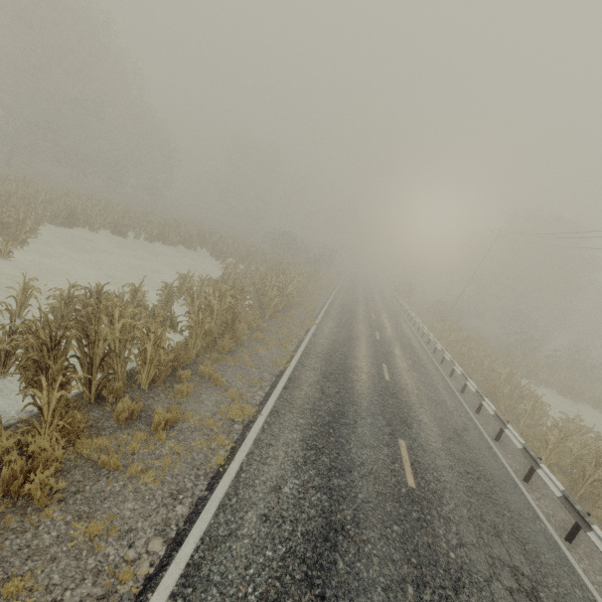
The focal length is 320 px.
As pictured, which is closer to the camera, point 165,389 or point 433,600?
point 433,600

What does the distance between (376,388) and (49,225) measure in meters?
20.5

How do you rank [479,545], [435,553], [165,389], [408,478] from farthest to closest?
[165,389] → [408,478] → [479,545] → [435,553]

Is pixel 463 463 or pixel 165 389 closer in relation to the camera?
pixel 165 389

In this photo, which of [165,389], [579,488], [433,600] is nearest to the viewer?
[433,600]

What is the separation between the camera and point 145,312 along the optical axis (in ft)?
32.1

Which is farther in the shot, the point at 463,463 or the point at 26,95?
the point at 26,95

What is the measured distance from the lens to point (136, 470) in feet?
17.0

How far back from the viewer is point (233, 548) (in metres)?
4.42

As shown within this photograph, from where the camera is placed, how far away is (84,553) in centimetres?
396

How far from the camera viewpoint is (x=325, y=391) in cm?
980

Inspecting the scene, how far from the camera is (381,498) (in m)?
6.21

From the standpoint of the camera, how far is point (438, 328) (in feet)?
83.3

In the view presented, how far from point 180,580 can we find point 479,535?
5613 millimetres

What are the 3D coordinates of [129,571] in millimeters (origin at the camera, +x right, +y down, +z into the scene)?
(-2109, 3341, 3925)

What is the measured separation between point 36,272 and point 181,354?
9067 mm

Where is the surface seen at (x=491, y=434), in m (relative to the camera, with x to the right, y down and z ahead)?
(7.08, 4.98, 11.63)

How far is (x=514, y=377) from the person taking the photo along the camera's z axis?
1674 centimetres

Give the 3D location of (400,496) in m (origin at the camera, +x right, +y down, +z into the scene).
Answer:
(2.05, 4.01, 6.44)
